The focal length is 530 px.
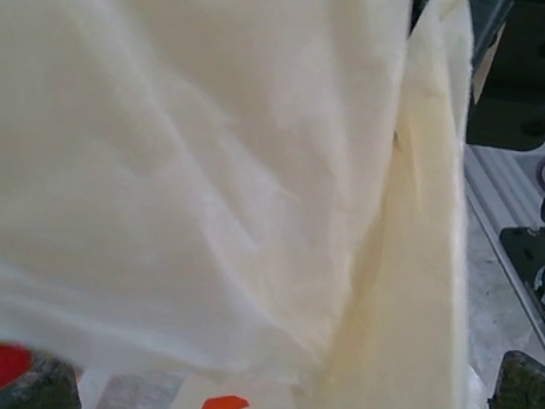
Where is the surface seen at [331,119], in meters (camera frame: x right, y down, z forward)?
(0.011, -0.016, 0.100)

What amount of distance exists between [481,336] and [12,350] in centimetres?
39.7

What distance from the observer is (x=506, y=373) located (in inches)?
3.49

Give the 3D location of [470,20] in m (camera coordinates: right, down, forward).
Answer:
(0.040, -0.037, 0.106)

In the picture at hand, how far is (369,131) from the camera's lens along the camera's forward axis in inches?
3.93

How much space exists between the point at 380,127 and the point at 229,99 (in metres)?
0.03

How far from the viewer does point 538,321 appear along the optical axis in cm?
48.2

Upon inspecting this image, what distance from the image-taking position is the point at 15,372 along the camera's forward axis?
0.40 metres

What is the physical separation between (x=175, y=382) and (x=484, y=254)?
34.0cm

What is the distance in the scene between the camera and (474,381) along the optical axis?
422 mm

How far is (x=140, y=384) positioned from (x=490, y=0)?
40.4 cm

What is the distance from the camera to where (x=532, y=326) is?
0.48 metres

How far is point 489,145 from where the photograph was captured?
165mm

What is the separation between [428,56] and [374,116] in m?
0.02

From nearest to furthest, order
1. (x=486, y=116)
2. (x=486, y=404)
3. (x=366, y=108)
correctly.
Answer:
(x=366, y=108) → (x=486, y=116) → (x=486, y=404)

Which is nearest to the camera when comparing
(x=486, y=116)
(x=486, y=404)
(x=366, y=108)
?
(x=366, y=108)

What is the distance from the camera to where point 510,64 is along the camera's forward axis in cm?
15.5

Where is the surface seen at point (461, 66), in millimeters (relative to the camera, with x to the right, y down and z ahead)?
(37, -27, 101)

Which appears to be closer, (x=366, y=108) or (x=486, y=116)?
(x=366, y=108)

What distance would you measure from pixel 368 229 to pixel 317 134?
2.1 cm

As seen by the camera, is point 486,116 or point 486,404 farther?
point 486,404

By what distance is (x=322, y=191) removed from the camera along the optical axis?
0.10m
